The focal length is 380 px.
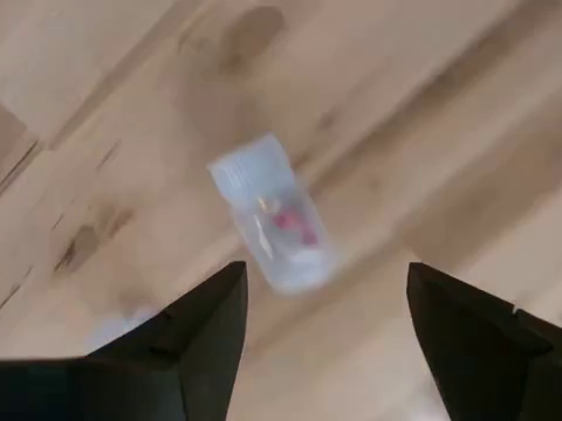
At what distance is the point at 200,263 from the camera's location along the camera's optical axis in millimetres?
181

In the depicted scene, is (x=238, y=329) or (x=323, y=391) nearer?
(x=238, y=329)

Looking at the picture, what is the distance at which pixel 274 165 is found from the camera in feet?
0.561

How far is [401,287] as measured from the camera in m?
0.188

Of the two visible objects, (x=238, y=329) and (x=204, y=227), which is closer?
(x=238, y=329)

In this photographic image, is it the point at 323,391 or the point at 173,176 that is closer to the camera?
the point at 173,176

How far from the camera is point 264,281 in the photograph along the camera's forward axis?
0.184 metres

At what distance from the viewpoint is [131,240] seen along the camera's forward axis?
177mm

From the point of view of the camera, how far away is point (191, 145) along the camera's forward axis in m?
0.168

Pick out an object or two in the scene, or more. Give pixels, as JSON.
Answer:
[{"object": "small clear-white pill bottle", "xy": [273, 228]}]

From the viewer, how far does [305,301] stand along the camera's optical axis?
188mm

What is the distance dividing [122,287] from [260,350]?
0.074 meters

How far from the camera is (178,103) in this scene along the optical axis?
16.3 cm

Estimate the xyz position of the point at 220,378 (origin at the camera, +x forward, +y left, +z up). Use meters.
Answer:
(0.080, 0.013, -0.035)

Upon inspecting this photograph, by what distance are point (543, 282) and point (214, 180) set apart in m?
0.175

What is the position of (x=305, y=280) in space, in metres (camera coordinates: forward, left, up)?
(0.185, -0.012, -0.034)

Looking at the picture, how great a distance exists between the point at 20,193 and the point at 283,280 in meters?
0.124

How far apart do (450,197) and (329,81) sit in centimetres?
7.9
